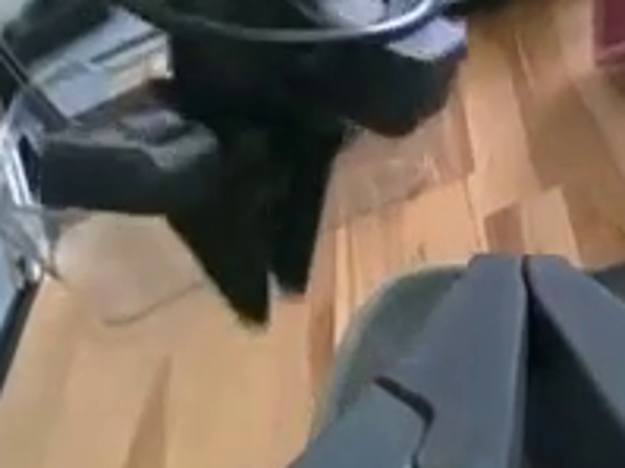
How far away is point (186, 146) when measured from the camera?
0.333m

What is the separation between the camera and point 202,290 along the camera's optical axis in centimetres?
62.4

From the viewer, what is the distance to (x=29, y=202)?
0.755m

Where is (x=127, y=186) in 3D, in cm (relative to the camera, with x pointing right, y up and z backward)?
(-5.7, 1.6, -32.7)

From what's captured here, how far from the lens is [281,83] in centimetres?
36.8

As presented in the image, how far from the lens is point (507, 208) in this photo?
20.99 inches

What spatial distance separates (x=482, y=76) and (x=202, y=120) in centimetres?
31.2

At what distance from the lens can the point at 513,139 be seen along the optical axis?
22.53 inches

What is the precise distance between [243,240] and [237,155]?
4.2cm

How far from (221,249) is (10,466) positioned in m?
0.263

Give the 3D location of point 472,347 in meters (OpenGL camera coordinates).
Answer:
(0.013, -0.009, -0.080)

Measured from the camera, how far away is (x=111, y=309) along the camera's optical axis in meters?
0.656

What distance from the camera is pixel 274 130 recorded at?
382 millimetres

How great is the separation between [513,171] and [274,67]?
0.753ft

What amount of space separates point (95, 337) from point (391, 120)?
1.096 feet

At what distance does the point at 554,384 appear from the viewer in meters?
0.084

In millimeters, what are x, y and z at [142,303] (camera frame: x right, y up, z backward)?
(-100, -40, -643)

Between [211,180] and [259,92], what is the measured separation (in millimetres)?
50
